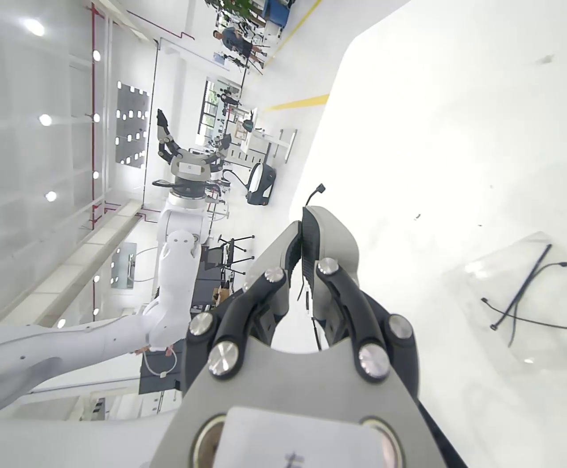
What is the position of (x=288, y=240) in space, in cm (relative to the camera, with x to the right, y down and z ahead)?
(-0.7, 1.2, 11.1)

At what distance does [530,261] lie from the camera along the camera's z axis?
0.19 meters

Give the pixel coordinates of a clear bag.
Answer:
[509,284]

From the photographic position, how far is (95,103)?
18.361 feet

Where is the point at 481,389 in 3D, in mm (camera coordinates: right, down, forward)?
(190, 179, 207)

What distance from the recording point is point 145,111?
19.923 feet

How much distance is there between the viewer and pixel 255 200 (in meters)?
3.14

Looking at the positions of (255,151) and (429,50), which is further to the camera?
(255,151)

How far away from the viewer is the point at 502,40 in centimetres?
24.3

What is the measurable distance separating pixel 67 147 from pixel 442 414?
8160 mm

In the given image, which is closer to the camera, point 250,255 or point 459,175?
point 459,175

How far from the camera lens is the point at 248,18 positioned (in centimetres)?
404.8

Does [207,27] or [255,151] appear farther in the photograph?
[207,27]

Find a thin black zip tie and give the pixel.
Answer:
(319,190)

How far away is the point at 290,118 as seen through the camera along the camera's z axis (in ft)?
9.68

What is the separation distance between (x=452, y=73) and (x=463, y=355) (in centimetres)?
37.9

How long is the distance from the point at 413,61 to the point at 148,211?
8.24 metres

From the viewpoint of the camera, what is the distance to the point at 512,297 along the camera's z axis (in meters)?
0.20

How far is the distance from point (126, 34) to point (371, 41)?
8517 mm
